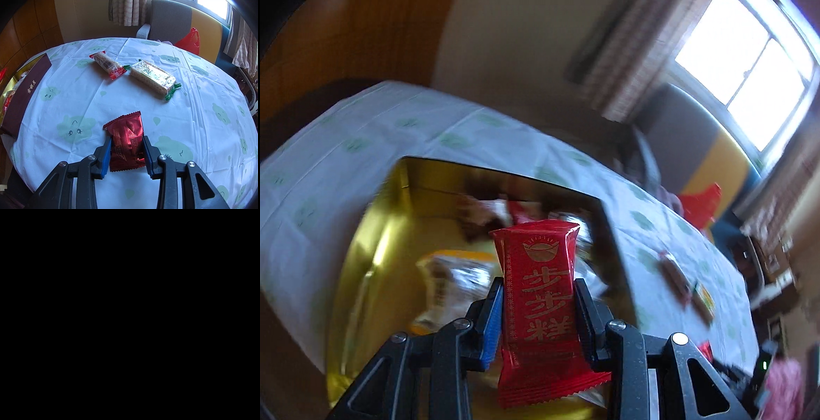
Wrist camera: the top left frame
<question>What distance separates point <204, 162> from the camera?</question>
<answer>about 4.0in</answer>
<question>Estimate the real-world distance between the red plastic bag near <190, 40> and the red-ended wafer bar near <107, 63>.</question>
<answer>about 22.5in</answer>
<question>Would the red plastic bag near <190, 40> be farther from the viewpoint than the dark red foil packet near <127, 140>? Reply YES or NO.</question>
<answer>YES</answer>
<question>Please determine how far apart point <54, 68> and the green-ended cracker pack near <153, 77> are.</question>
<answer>about 11.6in</answer>
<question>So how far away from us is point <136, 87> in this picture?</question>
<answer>about 7.0in</answer>
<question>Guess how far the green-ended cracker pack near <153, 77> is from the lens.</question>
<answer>about 6.6in</answer>
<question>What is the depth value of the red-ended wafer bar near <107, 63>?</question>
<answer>about 7.3in</answer>
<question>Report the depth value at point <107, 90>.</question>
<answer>about 6.8in</answer>
